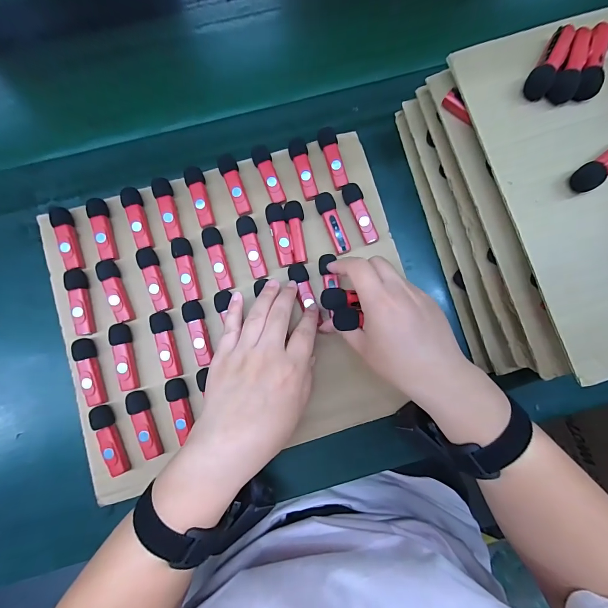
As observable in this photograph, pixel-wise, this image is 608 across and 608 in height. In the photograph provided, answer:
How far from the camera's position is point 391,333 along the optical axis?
25.6 centimetres

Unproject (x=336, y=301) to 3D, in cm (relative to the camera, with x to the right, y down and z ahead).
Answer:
(2.8, -0.2, 28.7)

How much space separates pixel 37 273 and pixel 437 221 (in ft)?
1.366

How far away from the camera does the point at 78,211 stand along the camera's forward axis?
0.351m

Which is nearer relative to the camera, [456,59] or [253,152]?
[456,59]

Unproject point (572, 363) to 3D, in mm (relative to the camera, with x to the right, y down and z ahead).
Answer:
(212, 47, 263)

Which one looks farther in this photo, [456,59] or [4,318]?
[4,318]

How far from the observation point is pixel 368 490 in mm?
362

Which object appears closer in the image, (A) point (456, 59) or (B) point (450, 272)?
(A) point (456, 59)

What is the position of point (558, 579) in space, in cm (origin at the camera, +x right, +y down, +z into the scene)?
(18.5, 20.0, 24.3)

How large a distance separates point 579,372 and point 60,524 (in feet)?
1.548

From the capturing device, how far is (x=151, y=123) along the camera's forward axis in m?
0.375

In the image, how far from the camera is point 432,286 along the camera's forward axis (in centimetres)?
35.7

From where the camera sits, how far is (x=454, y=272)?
34.5 centimetres

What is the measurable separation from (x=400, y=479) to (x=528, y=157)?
36.5cm

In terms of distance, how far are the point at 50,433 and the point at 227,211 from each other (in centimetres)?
28.4

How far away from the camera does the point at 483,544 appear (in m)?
0.391

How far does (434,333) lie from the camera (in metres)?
0.256

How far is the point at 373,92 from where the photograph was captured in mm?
377

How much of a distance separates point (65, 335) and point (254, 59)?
389mm

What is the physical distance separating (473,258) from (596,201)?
0.328ft
